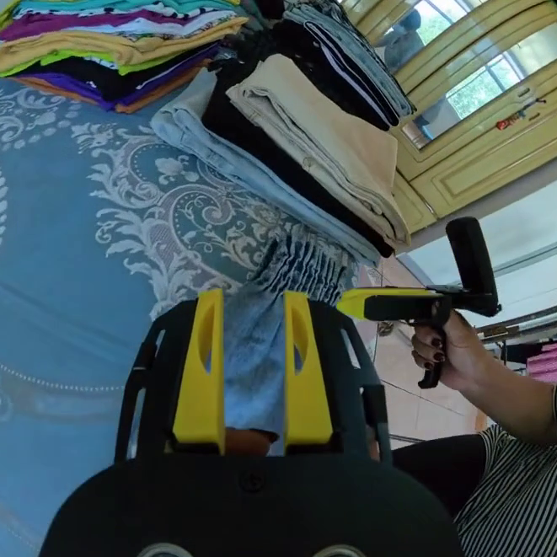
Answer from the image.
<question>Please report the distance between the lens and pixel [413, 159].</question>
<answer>Somewhere near 54.6in.</answer>
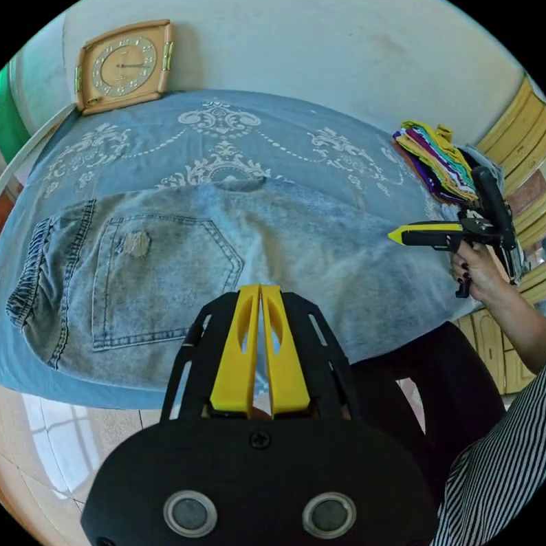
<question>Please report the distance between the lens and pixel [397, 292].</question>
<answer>Somewhere near 15.6in.</answer>
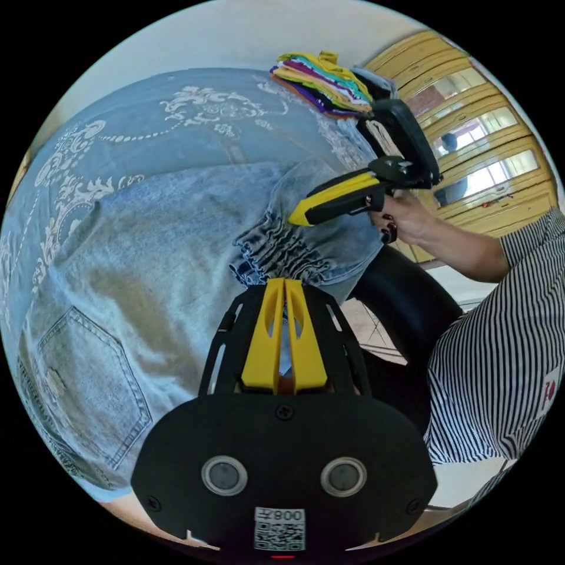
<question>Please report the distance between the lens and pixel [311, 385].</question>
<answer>Somewhere near 2.4in.</answer>
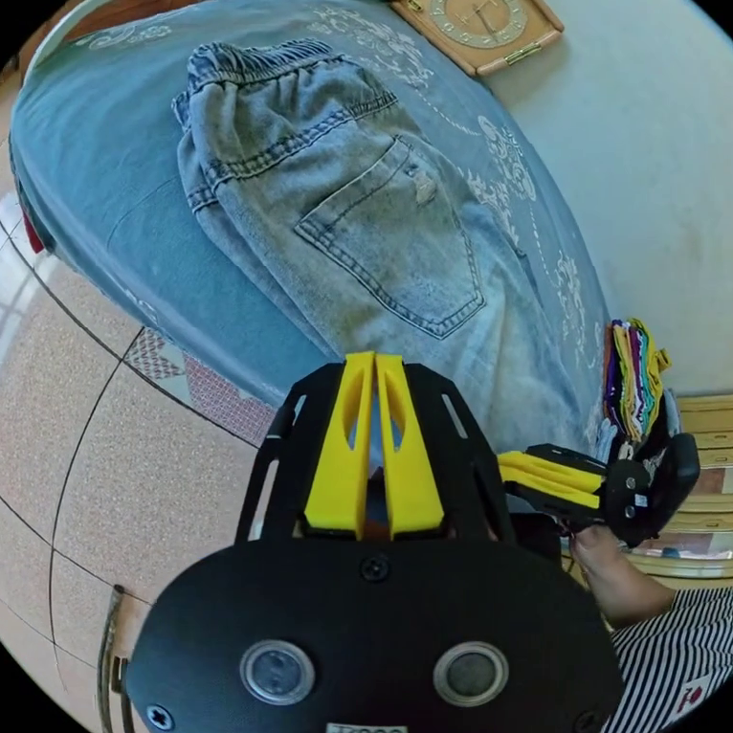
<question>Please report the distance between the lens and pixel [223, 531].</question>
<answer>Somewhere near 28.9in.</answer>
